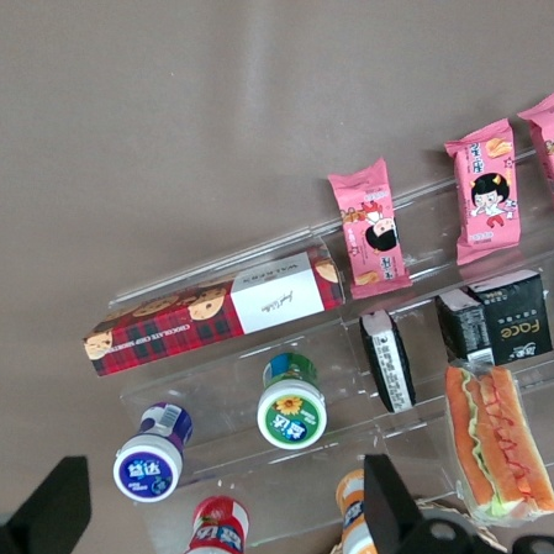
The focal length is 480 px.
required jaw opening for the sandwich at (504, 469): 5.0 cm
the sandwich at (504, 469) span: 11.0 cm
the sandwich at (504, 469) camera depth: 30.3 cm
